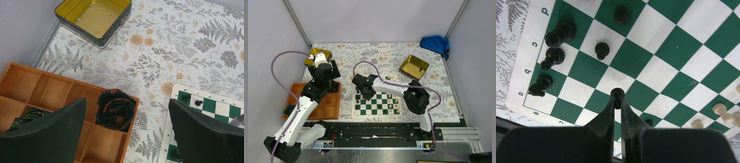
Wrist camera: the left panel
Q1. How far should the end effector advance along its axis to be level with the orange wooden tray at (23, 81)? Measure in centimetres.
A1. 17.5 centimetres

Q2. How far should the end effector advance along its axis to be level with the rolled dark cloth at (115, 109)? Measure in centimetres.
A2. 9.1 centimetres

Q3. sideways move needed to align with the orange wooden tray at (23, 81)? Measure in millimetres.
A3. Left by 291 millimetres

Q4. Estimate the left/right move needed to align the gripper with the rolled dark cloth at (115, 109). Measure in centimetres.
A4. Left by 3.3 centimetres

